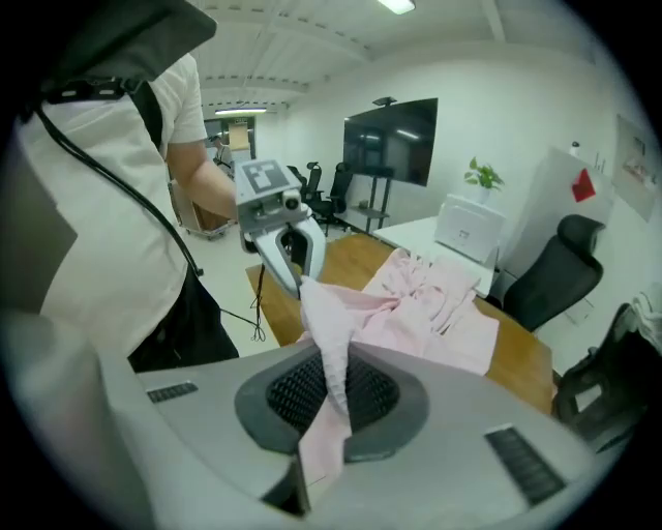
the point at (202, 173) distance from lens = 25.2 cm
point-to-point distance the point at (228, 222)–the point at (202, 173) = 300.0 cm
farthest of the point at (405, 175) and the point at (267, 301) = The point at (405, 175)
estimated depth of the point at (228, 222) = 263.7 cm
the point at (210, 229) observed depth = 240.5 cm
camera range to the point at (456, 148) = 112.3 cm
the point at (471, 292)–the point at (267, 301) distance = 71.2 cm
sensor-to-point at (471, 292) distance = 45.8 cm
